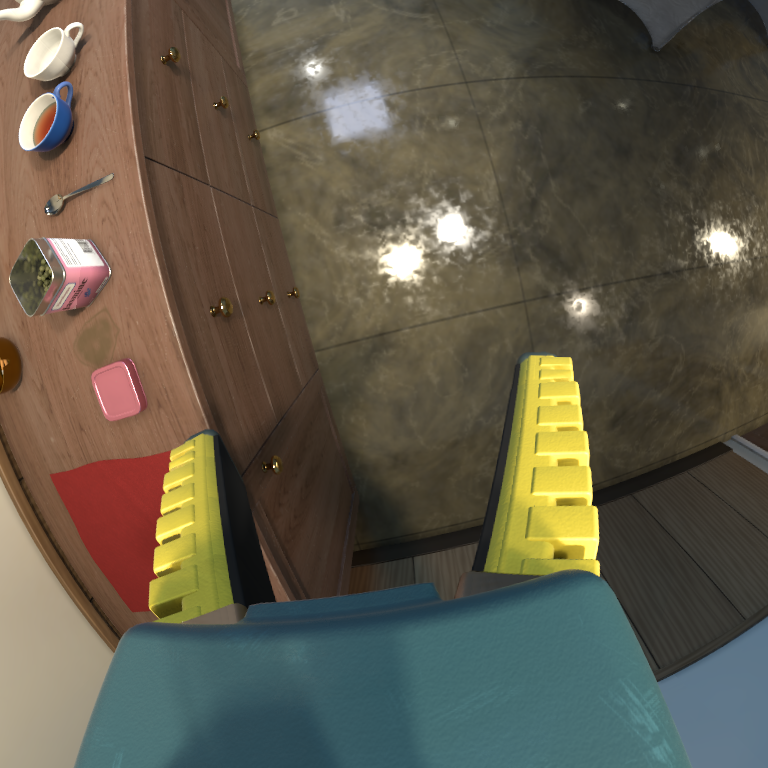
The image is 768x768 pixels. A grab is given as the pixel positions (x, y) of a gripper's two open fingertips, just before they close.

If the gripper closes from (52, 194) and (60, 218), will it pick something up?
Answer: Yes

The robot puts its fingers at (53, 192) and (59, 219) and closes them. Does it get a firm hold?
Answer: Yes

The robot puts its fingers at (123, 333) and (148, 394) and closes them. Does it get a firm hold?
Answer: No

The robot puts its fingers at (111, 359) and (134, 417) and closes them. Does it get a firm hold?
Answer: Yes

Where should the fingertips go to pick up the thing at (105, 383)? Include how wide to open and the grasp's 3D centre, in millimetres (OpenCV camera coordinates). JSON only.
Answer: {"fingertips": [[108, 359], [133, 418]], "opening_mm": 89, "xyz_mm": [-364, 8, 464]}

